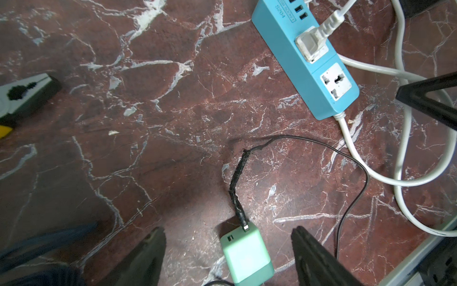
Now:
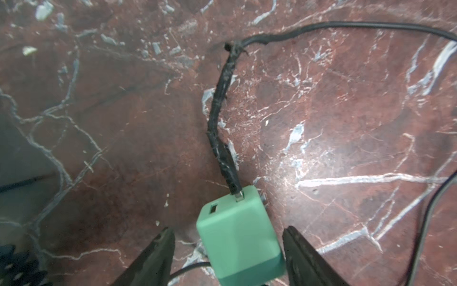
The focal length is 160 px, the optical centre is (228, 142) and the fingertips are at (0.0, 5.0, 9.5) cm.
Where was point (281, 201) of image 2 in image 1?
[265, 232]
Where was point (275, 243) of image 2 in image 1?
[267, 256]
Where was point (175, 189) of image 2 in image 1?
[200, 227]
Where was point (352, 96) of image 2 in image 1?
[298, 171]
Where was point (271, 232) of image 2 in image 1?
[265, 250]
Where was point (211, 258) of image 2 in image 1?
[230, 270]
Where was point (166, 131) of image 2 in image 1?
[198, 188]
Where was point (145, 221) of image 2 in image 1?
[176, 252]
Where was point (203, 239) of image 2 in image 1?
[225, 258]
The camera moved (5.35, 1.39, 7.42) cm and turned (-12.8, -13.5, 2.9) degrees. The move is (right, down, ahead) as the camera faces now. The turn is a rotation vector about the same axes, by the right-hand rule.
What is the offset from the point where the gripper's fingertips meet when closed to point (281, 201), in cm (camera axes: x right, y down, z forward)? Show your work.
In image 1: (265, 232)
Lens distortion: small
Corrected for the turn = (265, 232) rotated by (12.8, 13.5, -2.9) degrees = (306, 192)
Shift in x = 306 − 281 = 25 px
Pixels from centre = 306 − 228 = 78 px
Depth = (focal length × move right − pixels from centre × move ahead) ÷ shift = (160 × 5.35 − 78 × 7.42) ÷ 25 = (856 − 578.76) ÷ 25 = 277.24 ÷ 25 = 11.1 cm
Right of the camera ≈ 3.7 cm
Down from the camera ≈ 3.9 cm
From the fingertips = (right, down, depth) − fingertips = (3.7, 3.9, 11.1) − (0.0, 5.0, 9.5) = (3.7, -1.1, 1.6) cm
Would the fingertips close on that exact spot? no
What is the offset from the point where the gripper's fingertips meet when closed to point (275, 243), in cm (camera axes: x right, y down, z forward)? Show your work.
In image 1: (267, 256)
Lens distortion: small
Corrected for the turn = (267, 256) rotated by (12.8, 13.5, -2.9) degrees = (307, 213)
Shift in x = 307 − 275 = 32 px
Pixels from centre = 307 − 228 = 79 px
Depth = (focal length × move right − pixels from centre × move ahead) ÷ shift = (160 × 5.35 − 79 × 7.42) ÷ 32 = (856 − 586.18) ÷ 32 = 269.82 ÷ 32 = 8.4 cm
Right of the camera ≈ 2.5 cm
Down from the camera ≈ 5.0 cm
From the fingertips = (right, down, depth) − fingertips = (2.5, 5.0, 8.4) − (0.0, 5.0, 9.5) = (2.5, 0.0, -1.1) cm
Would the fingertips close on that exact spot? maybe
